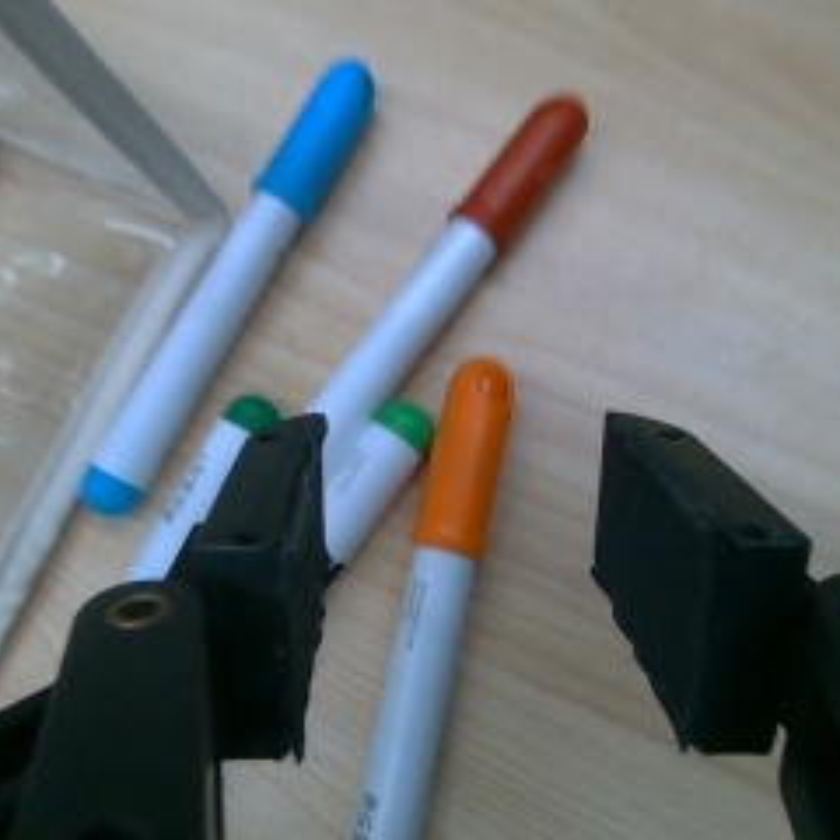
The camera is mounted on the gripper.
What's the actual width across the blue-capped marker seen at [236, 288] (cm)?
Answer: 1.4 centimetres.
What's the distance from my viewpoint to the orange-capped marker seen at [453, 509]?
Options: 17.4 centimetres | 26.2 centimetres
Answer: 17.4 centimetres
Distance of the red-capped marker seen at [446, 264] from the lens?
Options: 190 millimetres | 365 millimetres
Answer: 190 millimetres
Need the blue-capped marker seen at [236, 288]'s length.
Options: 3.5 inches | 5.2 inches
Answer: 5.2 inches
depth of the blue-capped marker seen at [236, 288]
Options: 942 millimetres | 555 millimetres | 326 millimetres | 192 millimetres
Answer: 192 millimetres
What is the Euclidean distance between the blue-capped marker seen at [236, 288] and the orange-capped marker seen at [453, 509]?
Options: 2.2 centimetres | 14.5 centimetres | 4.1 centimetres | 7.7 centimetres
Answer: 7.7 centimetres
